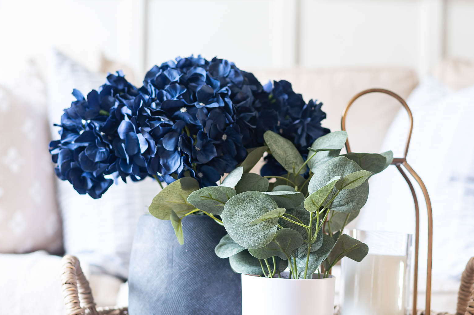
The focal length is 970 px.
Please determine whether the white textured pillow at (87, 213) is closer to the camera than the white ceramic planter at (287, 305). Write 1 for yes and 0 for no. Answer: 0
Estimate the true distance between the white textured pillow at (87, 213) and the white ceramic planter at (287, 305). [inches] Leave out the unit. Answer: 39.5
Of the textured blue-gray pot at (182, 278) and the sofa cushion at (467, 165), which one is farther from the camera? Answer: sofa cushion
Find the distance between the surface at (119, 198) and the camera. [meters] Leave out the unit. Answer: 1.938
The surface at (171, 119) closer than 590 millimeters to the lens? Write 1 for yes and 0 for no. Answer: 0
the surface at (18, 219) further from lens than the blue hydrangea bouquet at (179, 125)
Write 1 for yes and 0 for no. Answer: 1
